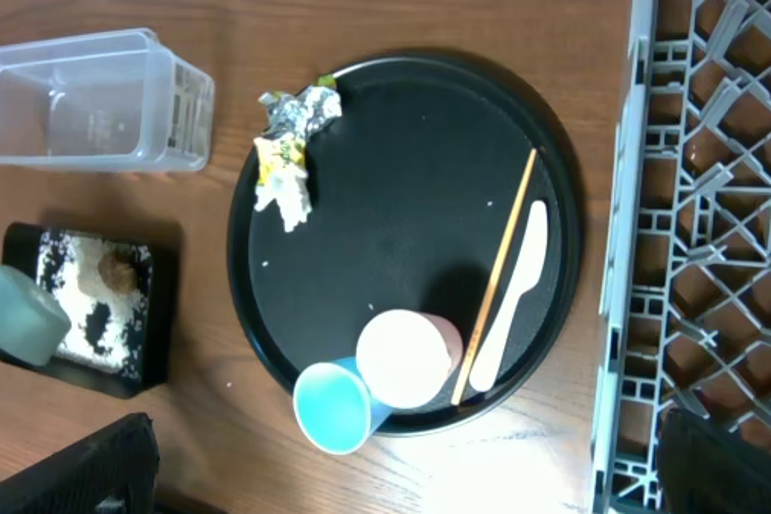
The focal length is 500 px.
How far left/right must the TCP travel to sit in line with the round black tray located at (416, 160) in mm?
right: 7 mm

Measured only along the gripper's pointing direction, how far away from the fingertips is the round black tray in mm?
406 mm

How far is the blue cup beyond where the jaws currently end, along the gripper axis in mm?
264 mm

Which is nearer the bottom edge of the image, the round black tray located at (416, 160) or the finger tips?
the finger tips

